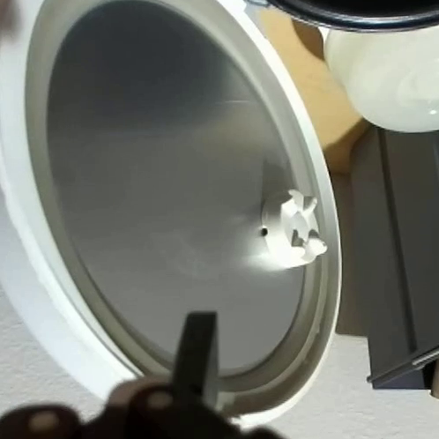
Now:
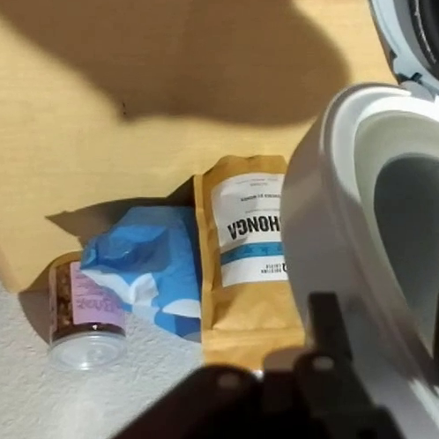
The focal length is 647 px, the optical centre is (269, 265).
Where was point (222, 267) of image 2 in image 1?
hidden
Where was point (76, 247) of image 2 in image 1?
out of view
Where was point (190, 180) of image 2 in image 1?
hidden
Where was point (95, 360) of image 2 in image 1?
out of view
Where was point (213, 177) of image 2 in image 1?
hidden
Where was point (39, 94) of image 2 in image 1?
out of view
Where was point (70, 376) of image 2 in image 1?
out of view
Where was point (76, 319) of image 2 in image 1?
out of view
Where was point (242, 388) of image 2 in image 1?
on the gripper
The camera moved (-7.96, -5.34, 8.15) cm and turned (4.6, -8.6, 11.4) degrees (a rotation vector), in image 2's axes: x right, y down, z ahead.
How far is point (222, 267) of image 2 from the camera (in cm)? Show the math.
Same point in image 1: hidden, so can't triangulate
Depth: about 60.1 cm
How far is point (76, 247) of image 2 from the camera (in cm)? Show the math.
Same point in image 1: out of view, so can't triangulate
Depth: about 74.3 cm
